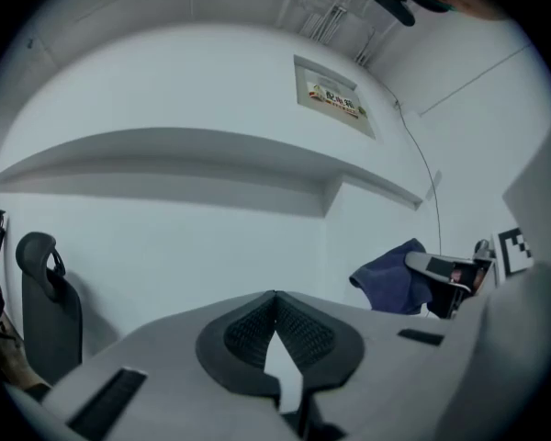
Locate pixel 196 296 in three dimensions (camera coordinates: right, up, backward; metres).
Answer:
(-0.253, -0.242, -0.372)

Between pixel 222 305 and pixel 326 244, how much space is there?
0.493m

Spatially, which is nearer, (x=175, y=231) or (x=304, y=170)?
(x=175, y=231)

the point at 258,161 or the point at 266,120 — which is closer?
the point at 266,120

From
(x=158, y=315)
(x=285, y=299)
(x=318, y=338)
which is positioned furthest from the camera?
(x=158, y=315)

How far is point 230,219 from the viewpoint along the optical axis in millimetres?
438

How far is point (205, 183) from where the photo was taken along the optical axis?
430 millimetres

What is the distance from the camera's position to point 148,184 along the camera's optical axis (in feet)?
1.226

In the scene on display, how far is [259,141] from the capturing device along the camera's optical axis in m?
0.352

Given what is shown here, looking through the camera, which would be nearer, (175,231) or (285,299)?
(285,299)

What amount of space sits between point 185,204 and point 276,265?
0.367m

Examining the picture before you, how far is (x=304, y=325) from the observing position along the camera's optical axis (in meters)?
0.070

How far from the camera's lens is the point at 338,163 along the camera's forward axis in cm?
42.1

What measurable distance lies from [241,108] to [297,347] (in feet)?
1.638

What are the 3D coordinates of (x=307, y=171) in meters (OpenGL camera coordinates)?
(0.117, 0.181, -0.489)

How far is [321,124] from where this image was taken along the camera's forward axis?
16.03 inches

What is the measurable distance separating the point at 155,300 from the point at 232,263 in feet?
0.994

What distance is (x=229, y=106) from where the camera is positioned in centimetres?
32.4

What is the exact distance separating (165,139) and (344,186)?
1.951 feet

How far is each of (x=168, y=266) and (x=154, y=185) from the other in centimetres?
28.1

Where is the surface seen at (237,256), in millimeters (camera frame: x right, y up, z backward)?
(-122, -116, -427)

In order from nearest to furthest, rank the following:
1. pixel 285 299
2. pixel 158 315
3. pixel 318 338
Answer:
1. pixel 318 338
2. pixel 285 299
3. pixel 158 315

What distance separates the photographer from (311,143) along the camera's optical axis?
0.377m
